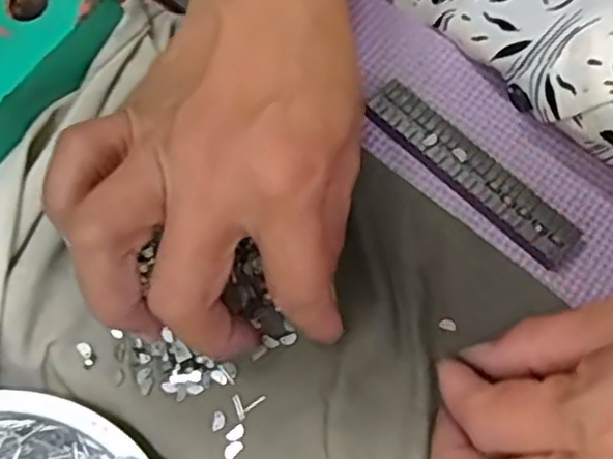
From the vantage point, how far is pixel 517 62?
0.265 meters

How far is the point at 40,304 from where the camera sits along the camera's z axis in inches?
10.07

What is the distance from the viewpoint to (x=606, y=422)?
185 mm

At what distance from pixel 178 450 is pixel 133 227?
0.091 metres

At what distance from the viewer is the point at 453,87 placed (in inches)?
11.99

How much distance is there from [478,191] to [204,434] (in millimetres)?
139

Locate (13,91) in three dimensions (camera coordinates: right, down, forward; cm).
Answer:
(-10.1, -4.8, 24.8)

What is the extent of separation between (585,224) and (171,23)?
7.59 inches

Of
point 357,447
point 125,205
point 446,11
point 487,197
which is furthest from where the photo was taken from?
point 446,11

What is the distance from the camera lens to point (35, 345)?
0.254m

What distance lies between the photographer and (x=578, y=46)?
0.795 ft

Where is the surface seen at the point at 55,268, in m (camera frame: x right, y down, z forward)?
(-0.091, 0.014, 0.259)

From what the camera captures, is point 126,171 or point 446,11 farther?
point 446,11

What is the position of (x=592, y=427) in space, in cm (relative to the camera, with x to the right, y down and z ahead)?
(7.7, 5.3, 18.7)

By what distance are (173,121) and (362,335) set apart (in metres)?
0.106

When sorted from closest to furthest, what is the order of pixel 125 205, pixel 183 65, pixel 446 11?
pixel 125 205 < pixel 183 65 < pixel 446 11

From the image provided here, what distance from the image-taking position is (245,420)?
254 millimetres

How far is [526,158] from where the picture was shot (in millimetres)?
294

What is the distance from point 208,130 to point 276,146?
21mm

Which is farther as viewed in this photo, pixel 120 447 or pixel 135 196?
pixel 120 447

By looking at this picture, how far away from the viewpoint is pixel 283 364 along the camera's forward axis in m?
0.261
